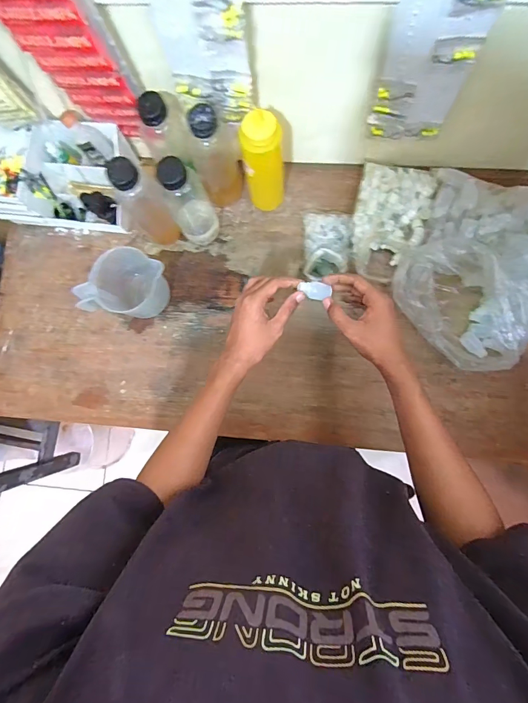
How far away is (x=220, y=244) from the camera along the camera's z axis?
2.193ft

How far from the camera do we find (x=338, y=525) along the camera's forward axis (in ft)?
0.981

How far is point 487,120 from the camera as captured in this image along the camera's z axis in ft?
1.969

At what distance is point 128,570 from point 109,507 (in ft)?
0.317

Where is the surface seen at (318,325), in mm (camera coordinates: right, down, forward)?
(91, -44, 630)

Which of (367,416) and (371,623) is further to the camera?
(367,416)

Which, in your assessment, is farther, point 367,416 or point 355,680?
point 367,416

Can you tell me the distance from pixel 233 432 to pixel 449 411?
363mm

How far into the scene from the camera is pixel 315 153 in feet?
2.127

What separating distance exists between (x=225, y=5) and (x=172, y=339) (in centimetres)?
44.0

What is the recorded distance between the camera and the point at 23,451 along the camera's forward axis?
1.416 m

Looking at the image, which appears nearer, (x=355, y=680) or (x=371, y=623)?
(x=355, y=680)

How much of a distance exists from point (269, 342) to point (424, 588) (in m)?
0.308

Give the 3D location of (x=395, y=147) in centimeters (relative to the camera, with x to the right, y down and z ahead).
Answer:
(25.5, -39.7, 72.9)

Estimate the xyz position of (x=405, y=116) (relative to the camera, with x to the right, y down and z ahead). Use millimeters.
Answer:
(196, -324, 517)

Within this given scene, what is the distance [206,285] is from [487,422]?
1.733ft

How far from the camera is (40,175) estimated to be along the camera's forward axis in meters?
0.619

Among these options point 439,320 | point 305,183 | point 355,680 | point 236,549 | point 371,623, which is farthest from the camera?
point 305,183

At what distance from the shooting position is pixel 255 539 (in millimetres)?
289

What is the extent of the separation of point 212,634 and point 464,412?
1.737ft

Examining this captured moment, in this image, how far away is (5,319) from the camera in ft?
2.209

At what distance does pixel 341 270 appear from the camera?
0.625 metres

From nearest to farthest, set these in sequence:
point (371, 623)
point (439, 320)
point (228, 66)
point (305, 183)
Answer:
point (371, 623)
point (228, 66)
point (439, 320)
point (305, 183)
